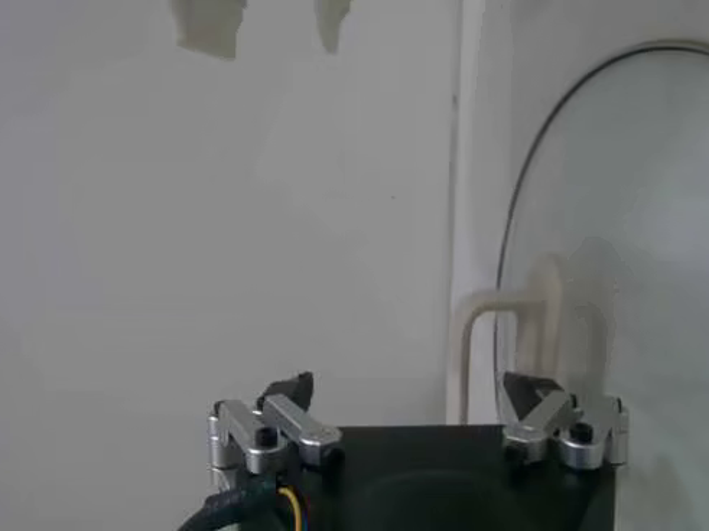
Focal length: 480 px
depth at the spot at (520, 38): 33.0 centimetres
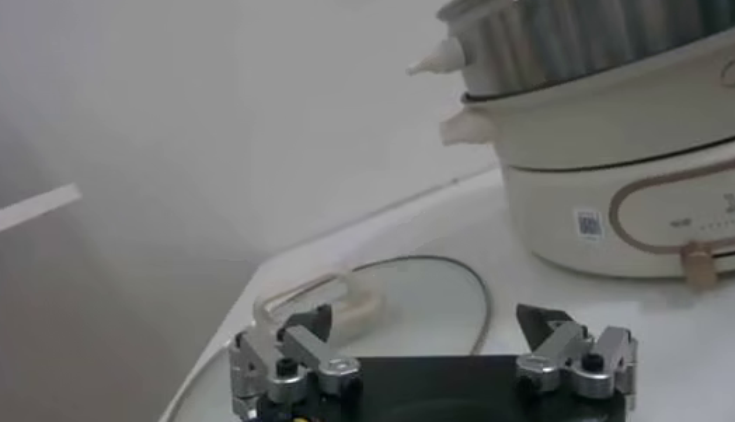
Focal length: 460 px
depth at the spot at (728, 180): 23.8 centimetres
